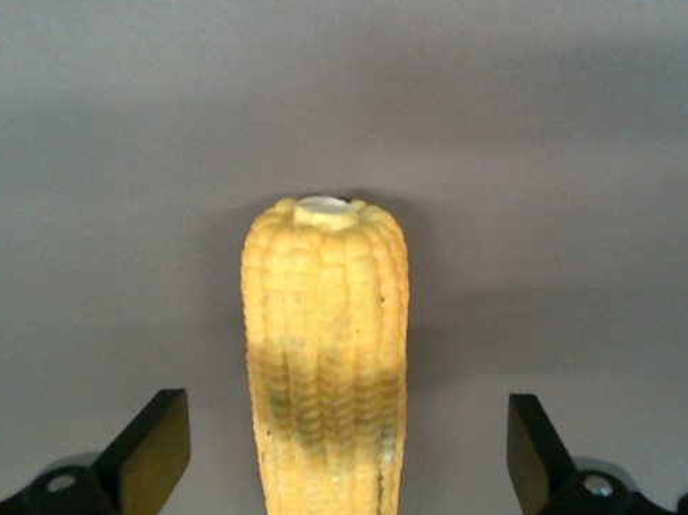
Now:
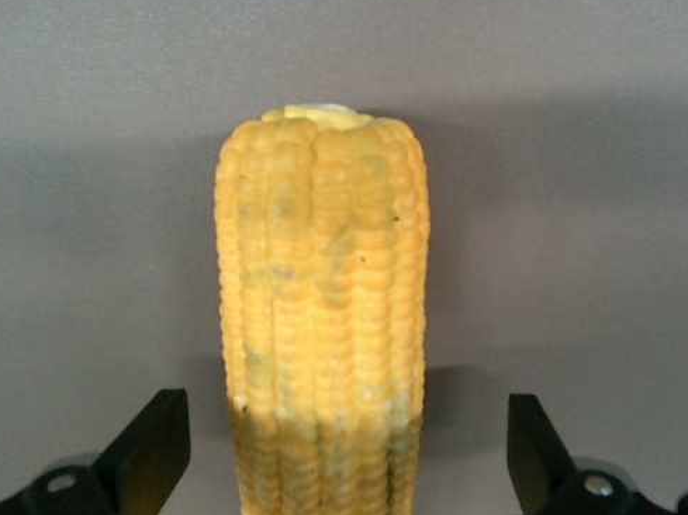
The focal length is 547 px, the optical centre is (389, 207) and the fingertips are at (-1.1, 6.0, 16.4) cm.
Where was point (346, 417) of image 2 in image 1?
[346, 442]
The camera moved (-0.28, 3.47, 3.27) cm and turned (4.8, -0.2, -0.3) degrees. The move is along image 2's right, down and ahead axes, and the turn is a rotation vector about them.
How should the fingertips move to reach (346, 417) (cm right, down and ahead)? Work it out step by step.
Same point in image 1: (346, 442)
Lens distortion: small
Without the rotation = (346, 442) rotated by (-4.8, 0.2, 0.3) degrees = (345, 498)
Parallax in y = 498 - 417 = 81 px
Pixels from centre = 498 - 207 = 291 px
Depth = (focal length × move down - pixels from centre × move ahead) / parallax = (547 × 3.47 - 291 × 3.27) / 81 = (1898.09 - 951.57) / 81 = 946.52 / 81 = 11.7 cm
Right of the camera = (x - centre x) × depth / focal length = (346 - 389) × 11.7 / 547 = -0.9 cm
Down from the camera = (y - centre y) × depth / focal length = (417 - 207) × 11.7 / 547 = 4.5 cm
From the fingertips = (right, down, depth) - fingertips = (-0.9, 4.5, 11.7) - (-1.1, 6.0, 16.4) = (0.2, -1.5, -4.7) cm
Would closing now pinch that exact spot? no
